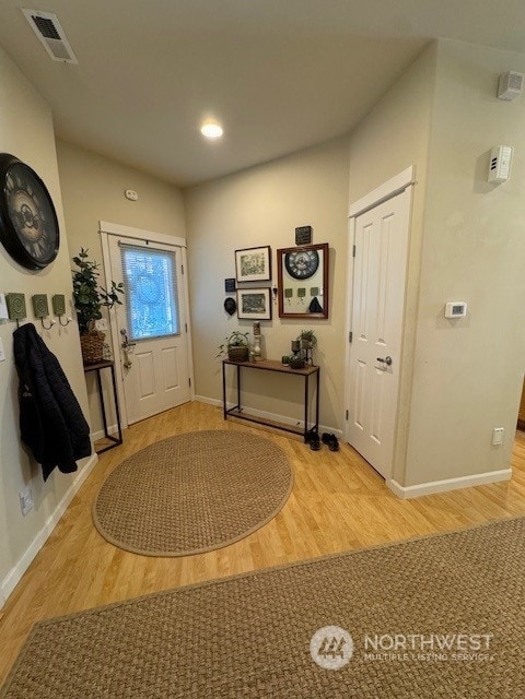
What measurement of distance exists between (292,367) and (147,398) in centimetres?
182

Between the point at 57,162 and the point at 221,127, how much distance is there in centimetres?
135

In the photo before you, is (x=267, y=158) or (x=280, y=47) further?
(x=267, y=158)

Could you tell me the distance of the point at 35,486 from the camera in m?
1.65

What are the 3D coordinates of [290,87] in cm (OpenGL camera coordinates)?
(18, 172, -187)

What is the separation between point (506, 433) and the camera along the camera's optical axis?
2100mm

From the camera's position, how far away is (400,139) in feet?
6.02

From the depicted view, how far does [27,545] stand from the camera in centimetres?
154

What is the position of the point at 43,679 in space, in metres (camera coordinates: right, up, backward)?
(-0.81, -1.22, -1.05)

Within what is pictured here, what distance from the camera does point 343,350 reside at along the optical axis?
2.69 m

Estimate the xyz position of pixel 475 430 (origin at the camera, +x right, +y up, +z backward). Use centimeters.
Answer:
(153, -59, -204)

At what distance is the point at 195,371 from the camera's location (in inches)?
155

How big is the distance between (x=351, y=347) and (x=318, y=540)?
5.05ft

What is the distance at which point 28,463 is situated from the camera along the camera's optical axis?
1.60 metres

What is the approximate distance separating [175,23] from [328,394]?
2765mm

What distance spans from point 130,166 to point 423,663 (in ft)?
13.6

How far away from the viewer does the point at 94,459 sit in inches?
98.0

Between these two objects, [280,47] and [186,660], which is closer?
[186,660]

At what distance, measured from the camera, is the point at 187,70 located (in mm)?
1709

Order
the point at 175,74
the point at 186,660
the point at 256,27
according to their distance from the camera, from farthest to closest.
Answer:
the point at 175,74 > the point at 256,27 > the point at 186,660

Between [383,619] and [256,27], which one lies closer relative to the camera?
[383,619]

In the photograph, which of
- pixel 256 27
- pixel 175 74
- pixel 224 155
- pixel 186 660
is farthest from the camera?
pixel 224 155

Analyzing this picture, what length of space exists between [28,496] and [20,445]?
0.98ft
